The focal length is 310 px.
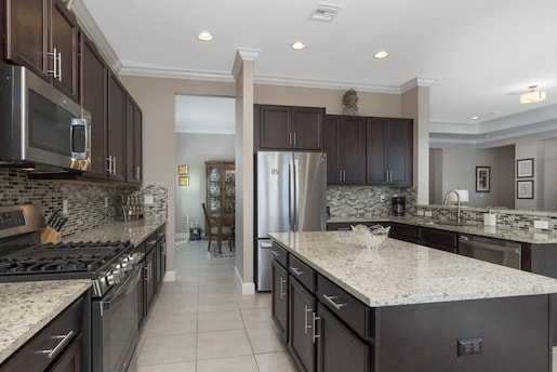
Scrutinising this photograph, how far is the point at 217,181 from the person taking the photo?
25.1ft

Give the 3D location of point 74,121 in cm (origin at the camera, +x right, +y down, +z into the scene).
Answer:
(-113, -35, 163)

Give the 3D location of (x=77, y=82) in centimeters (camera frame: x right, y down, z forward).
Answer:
(-127, -65, 188)

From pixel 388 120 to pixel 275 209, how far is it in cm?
232

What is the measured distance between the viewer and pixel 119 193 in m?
3.94

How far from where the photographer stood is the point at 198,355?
2223 millimetres

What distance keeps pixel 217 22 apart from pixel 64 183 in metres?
2.05

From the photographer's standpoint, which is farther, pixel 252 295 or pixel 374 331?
pixel 252 295

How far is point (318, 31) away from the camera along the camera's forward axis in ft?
10.7

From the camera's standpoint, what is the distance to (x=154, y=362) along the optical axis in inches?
82.7

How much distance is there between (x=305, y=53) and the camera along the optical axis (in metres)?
3.77

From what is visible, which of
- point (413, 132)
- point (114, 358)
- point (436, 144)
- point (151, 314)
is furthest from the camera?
point (436, 144)

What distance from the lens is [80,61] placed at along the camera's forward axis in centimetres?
191

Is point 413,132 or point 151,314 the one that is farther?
point 413,132

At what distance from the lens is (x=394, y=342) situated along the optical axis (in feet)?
3.70

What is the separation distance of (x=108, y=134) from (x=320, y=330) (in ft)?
7.42

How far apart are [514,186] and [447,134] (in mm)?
2392

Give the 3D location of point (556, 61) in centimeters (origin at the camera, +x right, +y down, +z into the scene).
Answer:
(348, -156, 416)

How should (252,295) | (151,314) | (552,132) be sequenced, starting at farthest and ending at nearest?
(552,132), (252,295), (151,314)

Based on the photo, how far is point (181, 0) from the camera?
266 centimetres

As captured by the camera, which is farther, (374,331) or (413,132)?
(413,132)

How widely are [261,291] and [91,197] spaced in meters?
2.18

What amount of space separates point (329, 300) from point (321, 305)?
0.15 meters
